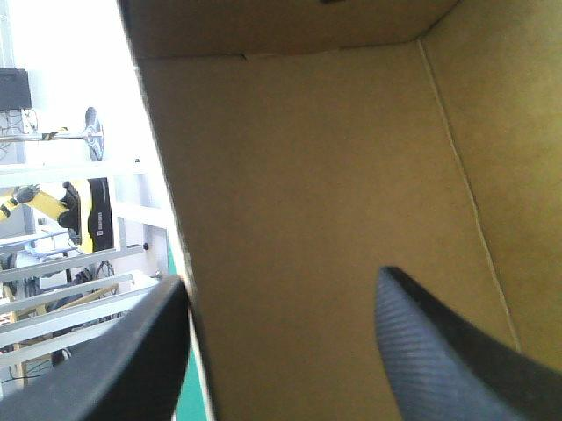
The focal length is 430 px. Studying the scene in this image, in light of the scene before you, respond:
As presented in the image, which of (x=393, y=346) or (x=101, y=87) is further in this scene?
(x=101, y=87)

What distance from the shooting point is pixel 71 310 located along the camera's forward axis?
1.71 meters

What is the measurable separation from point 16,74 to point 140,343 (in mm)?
4561

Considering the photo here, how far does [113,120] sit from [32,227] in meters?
1.34

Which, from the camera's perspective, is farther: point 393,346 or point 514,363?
point 393,346

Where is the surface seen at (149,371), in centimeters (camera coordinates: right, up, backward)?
(-2.5, -3.6, -8.6)

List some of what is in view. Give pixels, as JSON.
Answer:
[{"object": "box", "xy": [325, 175]}]

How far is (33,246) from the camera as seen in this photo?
3.29 metres

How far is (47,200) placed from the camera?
120.05 inches

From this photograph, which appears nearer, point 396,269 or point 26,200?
point 396,269

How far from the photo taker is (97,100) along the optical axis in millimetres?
3057

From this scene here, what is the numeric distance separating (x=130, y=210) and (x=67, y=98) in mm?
1600

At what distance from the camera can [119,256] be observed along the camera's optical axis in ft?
8.77

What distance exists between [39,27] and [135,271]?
2.63 meters

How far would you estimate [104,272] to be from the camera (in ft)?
9.78

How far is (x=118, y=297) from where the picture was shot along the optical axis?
1803 mm

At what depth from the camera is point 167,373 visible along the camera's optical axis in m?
0.10

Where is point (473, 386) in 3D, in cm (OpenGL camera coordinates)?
(2.9, -2.9, -6.5)
